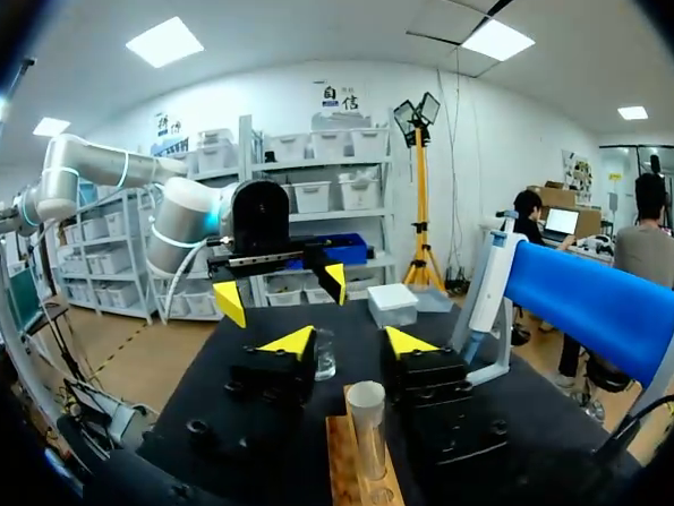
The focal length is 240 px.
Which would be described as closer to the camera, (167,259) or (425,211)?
(167,259)

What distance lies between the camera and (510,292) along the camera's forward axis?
0.220m

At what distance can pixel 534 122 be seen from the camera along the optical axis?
218.5 cm

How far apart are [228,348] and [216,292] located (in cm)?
41.0

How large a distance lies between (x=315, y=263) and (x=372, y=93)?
8.206ft

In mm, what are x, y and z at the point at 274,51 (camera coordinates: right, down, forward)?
(-657, -1976, 1681)

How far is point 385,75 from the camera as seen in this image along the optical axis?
2.026 metres

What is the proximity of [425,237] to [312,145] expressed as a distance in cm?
122.3

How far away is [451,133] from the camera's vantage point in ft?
7.216

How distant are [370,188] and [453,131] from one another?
1.413 metres

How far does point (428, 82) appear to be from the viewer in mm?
2052

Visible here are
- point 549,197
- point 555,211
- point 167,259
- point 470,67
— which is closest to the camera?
point 167,259

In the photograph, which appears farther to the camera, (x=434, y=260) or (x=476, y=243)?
(x=476, y=243)

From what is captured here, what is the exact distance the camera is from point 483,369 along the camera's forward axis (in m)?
0.338

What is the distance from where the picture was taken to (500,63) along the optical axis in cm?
155.1

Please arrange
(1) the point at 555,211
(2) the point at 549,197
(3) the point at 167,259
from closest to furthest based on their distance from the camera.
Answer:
(3) the point at 167,259
(1) the point at 555,211
(2) the point at 549,197

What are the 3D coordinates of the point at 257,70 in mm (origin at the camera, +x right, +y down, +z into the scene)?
(-895, -1949, 1927)

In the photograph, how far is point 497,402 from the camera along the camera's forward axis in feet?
0.874

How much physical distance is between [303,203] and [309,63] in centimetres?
162.5

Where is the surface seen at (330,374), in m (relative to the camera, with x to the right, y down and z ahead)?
(-0.015, 0.227, 0.409)

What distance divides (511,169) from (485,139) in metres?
0.553

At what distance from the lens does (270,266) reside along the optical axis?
273 mm

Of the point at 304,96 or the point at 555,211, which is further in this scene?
the point at 304,96
